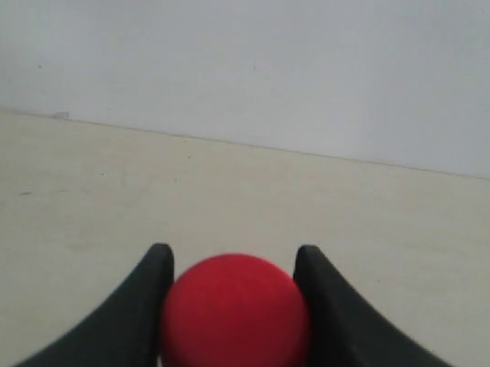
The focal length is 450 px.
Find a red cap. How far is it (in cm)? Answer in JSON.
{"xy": [234, 328], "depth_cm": 8.9}
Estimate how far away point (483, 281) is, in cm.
39.6
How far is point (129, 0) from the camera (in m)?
0.41
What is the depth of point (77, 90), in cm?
49.1
